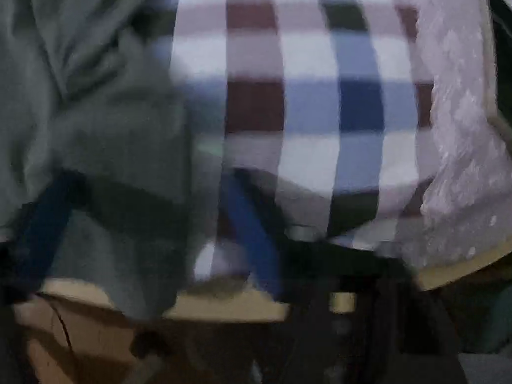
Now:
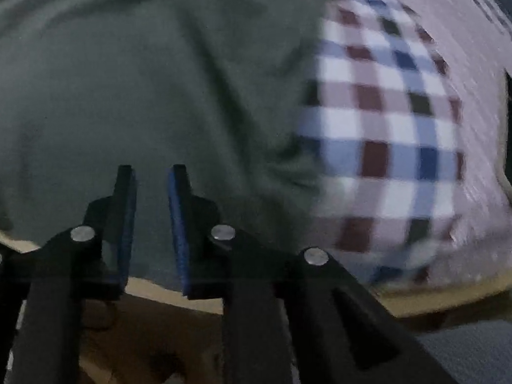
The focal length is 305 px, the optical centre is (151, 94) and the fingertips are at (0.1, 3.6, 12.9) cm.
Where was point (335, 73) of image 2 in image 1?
out of view
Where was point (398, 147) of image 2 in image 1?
[304, 84]
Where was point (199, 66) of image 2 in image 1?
[22, 13]
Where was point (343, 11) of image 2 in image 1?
out of view
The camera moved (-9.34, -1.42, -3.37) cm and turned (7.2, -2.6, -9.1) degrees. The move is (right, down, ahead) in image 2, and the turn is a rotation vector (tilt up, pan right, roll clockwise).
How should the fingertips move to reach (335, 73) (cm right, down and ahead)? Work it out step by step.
In image 1: out of view, so can't triangulate
Depth by eye ≈ 19.5 cm
Right of the camera ≈ 13.5 cm
Down from the camera ≈ -1.6 cm
From the fingertips = (right, down, depth) - fingertips = (13.5, -1.6, 19.5) - (0.1, 3.6, 12.9) = (13.4, -5.2, 6.6) cm
Between the fingers? no
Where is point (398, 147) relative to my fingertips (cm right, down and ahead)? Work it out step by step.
In image 1: (304, 84)
Lens distortion: too large to triangulate
Depth by eye ≈ 15.2 cm
Right of the camera ≈ 16.6 cm
Down from the camera ≈ 3.6 cm
From the fingertips = (right, down, depth) - fingertips = (16.6, 3.6, 15.2) - (0.1, 3.6, 12.9) = (16.5, 0.0, 2.3) cm
Between the fingers? no
